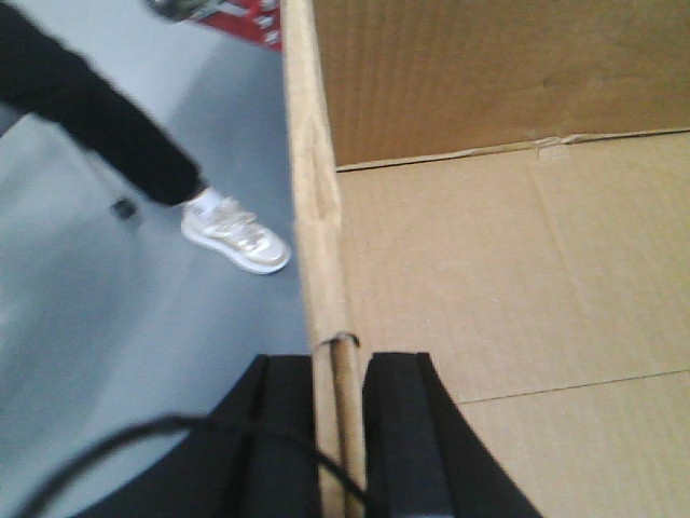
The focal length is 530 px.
1. From the camera's point of view, is the spot at pixel (115, 234) more than 220 cm away? Write 1 for yes and 0 for no.
0
2. For the spot at pixel (229, 258) and the spot at pixel (410, 321), whose distance to the camera is larger?
the spot at pixel (229, 258)
3. I'd like the distance from the camera to the spot at pixel (232, 310). A rough figure will do.
approx. 105 cm
4. Tell me the distance between the spot at pixel (367, 173) and the spot at pixel (544, 406). A rough figure will do.
approx. 16 cm
5. How far are the spot at pixel (410, 321) and the spot at pixel (229, 258) from each other? A rough figure will do.
approx. 81 cm
